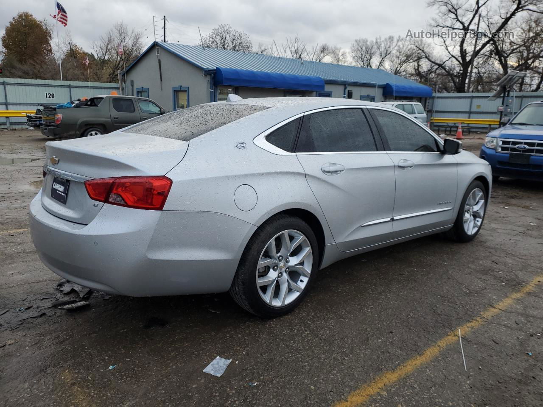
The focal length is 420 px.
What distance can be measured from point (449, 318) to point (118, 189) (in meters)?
2.50

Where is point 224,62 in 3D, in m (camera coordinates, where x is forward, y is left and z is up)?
(20.14, 2.26, 6.71)

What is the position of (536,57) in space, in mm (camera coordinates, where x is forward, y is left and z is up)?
(33656, -21088, 11685)

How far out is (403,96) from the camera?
26938 millimetres

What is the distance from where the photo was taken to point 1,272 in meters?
3.73

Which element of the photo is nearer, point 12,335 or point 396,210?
point 12,335

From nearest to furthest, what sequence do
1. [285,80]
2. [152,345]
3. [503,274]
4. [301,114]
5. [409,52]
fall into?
[152,345] < [301,114] < [503,274] < [285,80] < [409,52]

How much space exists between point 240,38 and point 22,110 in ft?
106

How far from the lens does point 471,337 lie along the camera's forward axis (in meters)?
2.88

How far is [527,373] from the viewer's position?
250 centimetres

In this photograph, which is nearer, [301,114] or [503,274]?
[301,114]

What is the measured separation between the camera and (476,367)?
2543mm

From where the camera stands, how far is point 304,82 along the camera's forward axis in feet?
68.2

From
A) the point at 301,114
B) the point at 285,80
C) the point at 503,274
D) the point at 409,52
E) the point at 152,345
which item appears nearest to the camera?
the point at 152,345

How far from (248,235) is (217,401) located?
963 mm

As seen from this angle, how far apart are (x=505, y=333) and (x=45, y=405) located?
289 cm

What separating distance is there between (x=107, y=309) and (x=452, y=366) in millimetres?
2414

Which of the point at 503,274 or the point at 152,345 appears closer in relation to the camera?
the point at 152,345

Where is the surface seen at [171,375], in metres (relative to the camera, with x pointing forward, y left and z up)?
(2.40, 0.57, -0.98)

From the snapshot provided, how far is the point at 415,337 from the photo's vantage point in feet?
9.36

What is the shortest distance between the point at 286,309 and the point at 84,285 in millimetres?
1355

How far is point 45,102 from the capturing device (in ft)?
77.7

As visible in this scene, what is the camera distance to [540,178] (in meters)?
8.02
